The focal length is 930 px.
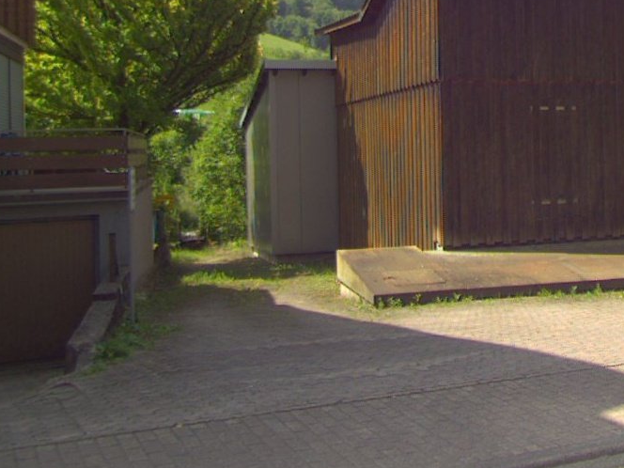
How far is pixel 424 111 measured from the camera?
1668 cm

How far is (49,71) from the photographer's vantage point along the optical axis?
2604cm

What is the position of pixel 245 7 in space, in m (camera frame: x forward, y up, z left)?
(25.16, 5.85, 1.74)

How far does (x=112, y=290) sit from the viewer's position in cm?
1223

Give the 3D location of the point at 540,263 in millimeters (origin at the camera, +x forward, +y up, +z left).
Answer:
(14877, -484, -3733)

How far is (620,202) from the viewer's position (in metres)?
16.8

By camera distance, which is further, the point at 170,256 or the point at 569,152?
the point at 170,256

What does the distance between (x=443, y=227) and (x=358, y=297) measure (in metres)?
2.86

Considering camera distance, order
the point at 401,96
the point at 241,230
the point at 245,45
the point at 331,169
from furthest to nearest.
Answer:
the point at 241,230, the point at 245,45, the point at 331,169, the point at 401,96

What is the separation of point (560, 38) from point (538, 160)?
2.20 m

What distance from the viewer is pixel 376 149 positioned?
2059 centimetres

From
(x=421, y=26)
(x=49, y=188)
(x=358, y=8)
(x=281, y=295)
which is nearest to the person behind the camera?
(x=49, y=188)

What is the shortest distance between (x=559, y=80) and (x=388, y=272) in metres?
5.02

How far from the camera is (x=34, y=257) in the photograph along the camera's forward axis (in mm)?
14750

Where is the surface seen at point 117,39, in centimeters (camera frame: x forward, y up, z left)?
(2383, 467, 473)

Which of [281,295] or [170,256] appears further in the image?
[170,256]

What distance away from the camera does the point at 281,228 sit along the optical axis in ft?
85.0

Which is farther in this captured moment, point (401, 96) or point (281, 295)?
point (401, 96)

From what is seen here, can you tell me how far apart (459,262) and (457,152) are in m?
2.28

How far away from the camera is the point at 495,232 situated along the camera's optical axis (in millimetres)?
16564

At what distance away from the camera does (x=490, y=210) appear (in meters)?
16.4

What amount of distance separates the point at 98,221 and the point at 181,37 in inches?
399

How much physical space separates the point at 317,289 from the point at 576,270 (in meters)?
4.48
